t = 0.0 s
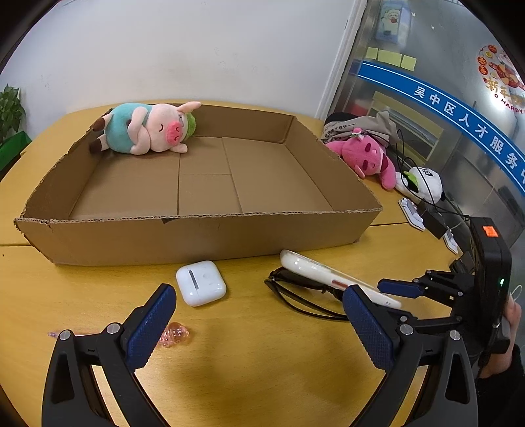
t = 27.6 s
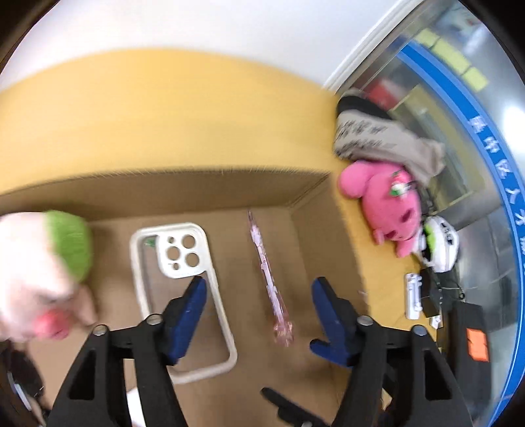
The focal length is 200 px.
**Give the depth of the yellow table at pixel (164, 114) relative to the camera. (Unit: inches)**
approx. 10.1 inches

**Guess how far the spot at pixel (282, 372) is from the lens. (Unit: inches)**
approx. 7.2 inches

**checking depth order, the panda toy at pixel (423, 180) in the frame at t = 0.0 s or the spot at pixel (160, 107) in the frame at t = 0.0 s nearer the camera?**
the spot at pixel (160, 107) in the frame at t = 0.0 s

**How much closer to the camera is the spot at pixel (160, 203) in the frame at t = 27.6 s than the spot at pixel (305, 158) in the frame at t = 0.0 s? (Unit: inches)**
9.5 inches

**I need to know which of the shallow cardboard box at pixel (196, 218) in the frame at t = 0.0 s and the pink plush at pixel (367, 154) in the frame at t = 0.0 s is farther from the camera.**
the pink plush

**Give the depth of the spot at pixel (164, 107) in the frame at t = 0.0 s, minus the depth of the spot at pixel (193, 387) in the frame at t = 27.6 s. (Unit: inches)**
5.5 inches

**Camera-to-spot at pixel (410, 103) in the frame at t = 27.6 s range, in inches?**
approx. 18.7 inches

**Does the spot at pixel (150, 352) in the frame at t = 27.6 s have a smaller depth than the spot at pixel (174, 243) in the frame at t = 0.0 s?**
yep

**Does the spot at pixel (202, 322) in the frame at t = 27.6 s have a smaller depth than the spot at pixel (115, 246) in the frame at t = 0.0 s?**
nope

